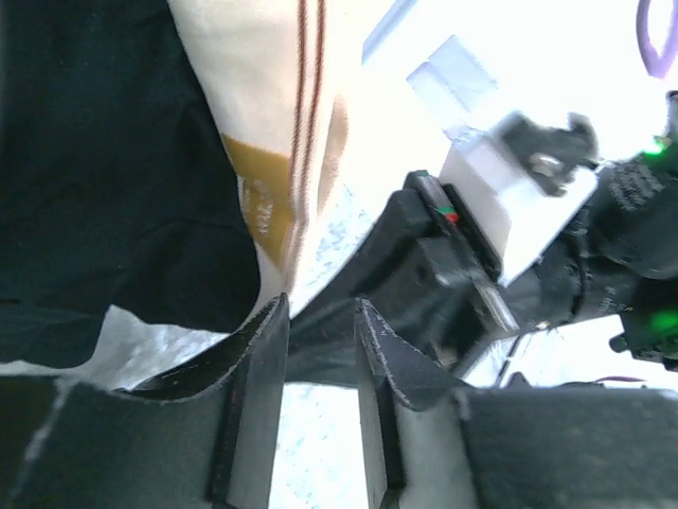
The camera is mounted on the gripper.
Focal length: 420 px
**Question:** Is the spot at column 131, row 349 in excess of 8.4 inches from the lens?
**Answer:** yes

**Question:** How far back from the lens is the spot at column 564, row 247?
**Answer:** Around 19.3 centimeters.

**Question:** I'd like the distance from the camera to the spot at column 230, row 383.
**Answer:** Estimated at 7.6 centimeters.

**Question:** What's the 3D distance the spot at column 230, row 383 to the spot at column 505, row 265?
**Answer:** That's roughly 11.5 centimeters.

